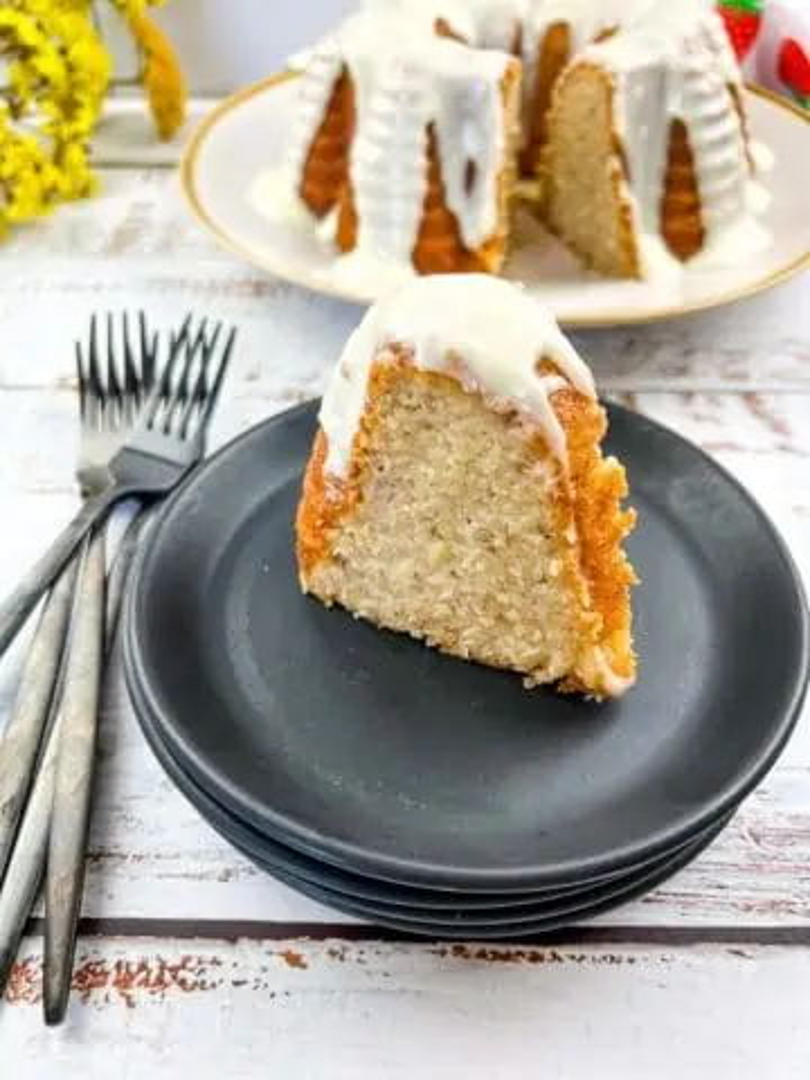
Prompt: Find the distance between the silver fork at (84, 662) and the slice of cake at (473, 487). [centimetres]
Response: Roughly 10.1 cm.

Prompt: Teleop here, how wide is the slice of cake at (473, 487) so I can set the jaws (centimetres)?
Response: I'd put it at 7.7 cm.

